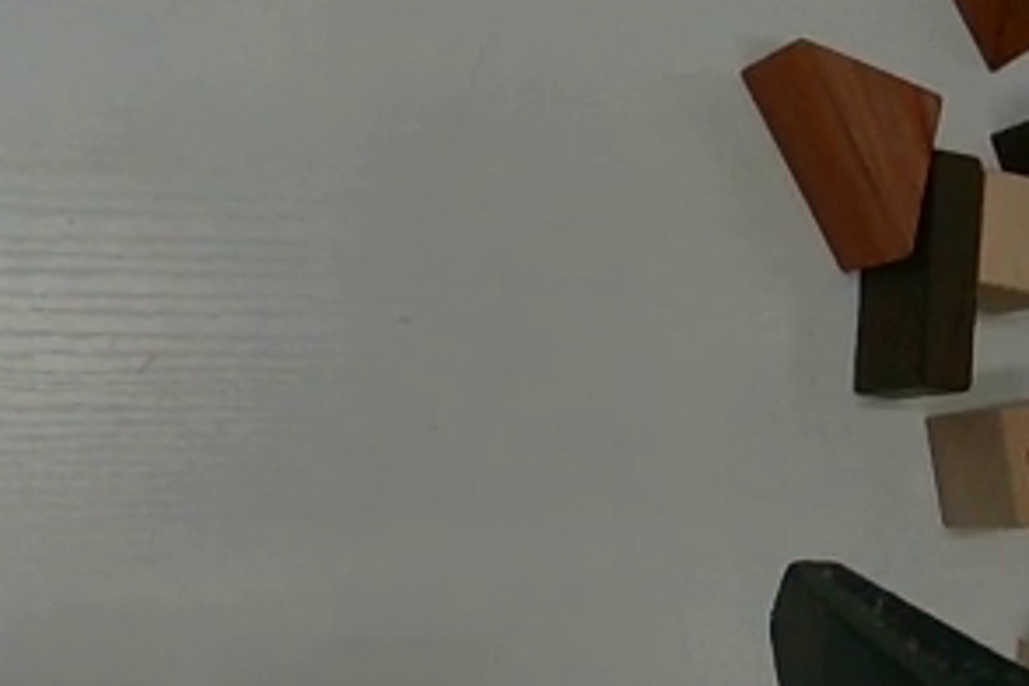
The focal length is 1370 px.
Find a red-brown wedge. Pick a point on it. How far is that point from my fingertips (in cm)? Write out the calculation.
Where the fingertips would meet: at (379, 587), depth ≈ 14.9 cm
Red-brown wedge: at (845, 148), depth ≈ 32.9 cm
Forward = object depth - fingertip depth = 32.9 - 14.9 = 18.0 cm
Right of the fingertips ≈ 10.6 cm
Down from the fingertips ≈ -8.5 cm
Total distance = sqrt(forward^2 + right^2 + down^2) = sqrt(18.0^2 + 10.6^2 + (-8.5)^2) = 22.6 cm
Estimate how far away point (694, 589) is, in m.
0.340
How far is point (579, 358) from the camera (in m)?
0.334
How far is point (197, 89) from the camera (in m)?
0.310
